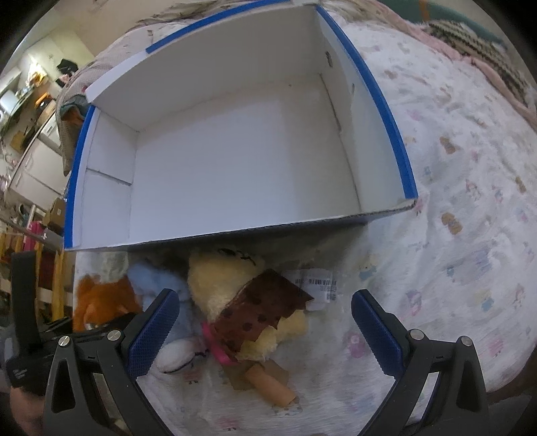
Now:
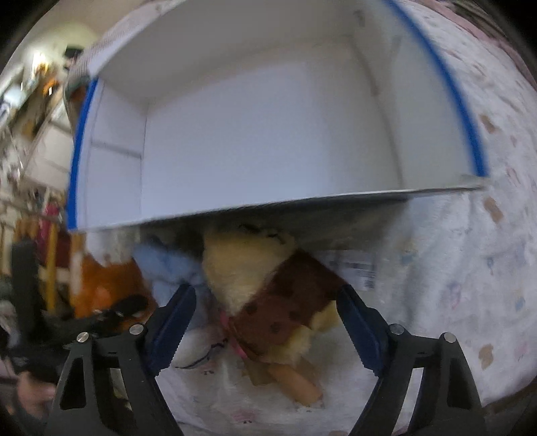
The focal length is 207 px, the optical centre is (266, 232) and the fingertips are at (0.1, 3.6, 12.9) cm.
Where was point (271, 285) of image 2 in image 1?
[243, 295]
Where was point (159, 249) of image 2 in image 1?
[151, 269]
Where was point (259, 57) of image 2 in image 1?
[241, 95]
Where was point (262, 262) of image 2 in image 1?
[237, 278]
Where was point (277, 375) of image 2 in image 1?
[254, 380]
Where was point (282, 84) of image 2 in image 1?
[259, 121]
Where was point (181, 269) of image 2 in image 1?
[169, 286]
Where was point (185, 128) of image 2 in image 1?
[172, 160]
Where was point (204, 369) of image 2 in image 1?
[189, 379]
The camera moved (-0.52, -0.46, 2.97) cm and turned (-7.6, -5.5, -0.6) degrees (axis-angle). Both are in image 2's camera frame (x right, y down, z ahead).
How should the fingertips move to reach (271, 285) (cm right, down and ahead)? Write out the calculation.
In image 1: (243, 295)
Lens distortion: small
Without the rotation = (243, 295) rotated by (7.6, 5.5, 0.6) degrees = (263, 266)
Parallax in y = 266 − 285 = -19 px
Pixels from centre = 266 − 232 = 34 px
Depth = (focal length × move down − pixels from centre × move ahead) ÷ parallax = (207 × (-0.46) − 34 × 2.97) ÷ (-19) = (-95.22 − 100.98) ÷ (-19) = -196.2 ÷ (-19) = 10.3 cm
Right of the camera = (x − centre x) × depth ÷ focal length = (271 − 266) × 10.3 ÷ 207 = 0.2 cm
Down from the camera = (y − centre y) × depth ÷ focal length = (285 − 232) × 10.3 ÷ 207 = 2.6 cm
From the fingertips = (right, down, depth) − fingertips = (0.2, 2.6, 10.3) − (0.1, 3.6, 12.9) = (0.1, -1.0, -2.6) cm
Between the fingers? maybe
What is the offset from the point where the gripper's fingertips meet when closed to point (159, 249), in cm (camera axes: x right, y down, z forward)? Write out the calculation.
In image 1: (151, 269)
Lens distortion: too large to triangulate
Depth by eye ≈ 14.3 cm
Right of the camera ≈ -8.2 cm
Down from the camera ≈ 1.2 cm
From the fingertips = (right, down, depth) − fingertips = (-8.2, 1.2, 14.3) − (0.1, 3.6, 12.9) = (-8.3, -2.4, 1.4) cm
Between the fingers? no
